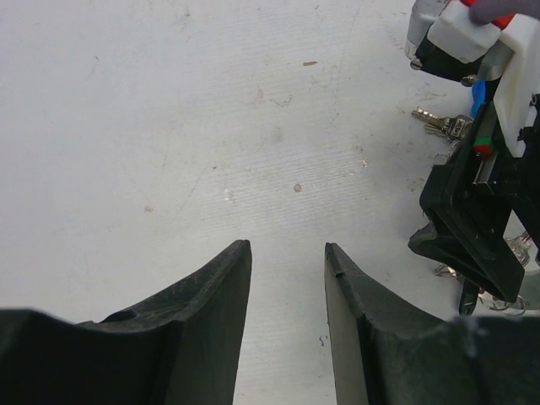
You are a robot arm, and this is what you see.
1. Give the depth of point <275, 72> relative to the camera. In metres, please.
0.325 metres
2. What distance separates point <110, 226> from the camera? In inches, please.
13.6 inches
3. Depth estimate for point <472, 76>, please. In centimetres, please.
13.1 centimetres
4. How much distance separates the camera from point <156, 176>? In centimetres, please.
34.0 centimetres
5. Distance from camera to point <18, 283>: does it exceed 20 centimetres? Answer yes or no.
yes
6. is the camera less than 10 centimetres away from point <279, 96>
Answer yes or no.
no
